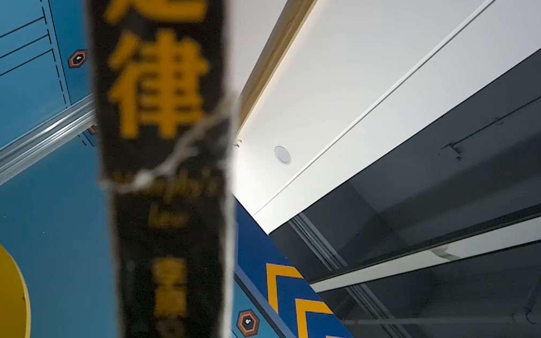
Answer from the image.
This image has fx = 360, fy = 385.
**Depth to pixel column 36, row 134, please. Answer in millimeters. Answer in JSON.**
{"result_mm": 645}

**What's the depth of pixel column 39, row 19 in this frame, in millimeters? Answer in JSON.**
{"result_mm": 469}

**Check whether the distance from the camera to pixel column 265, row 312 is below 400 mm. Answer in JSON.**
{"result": false}

